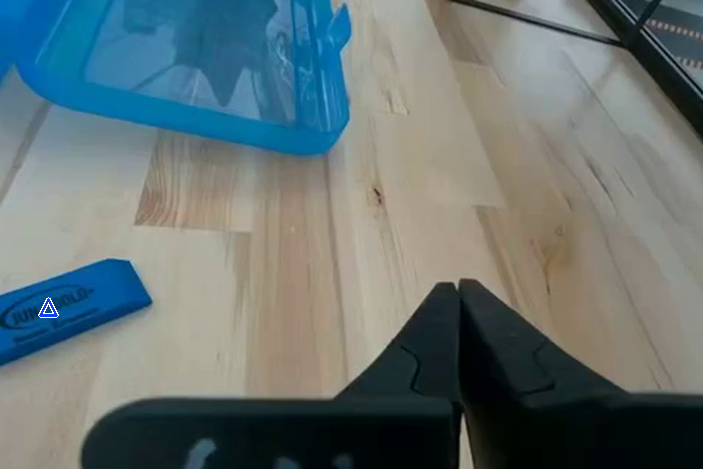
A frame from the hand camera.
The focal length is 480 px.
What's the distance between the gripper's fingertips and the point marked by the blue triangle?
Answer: 12.9 cm
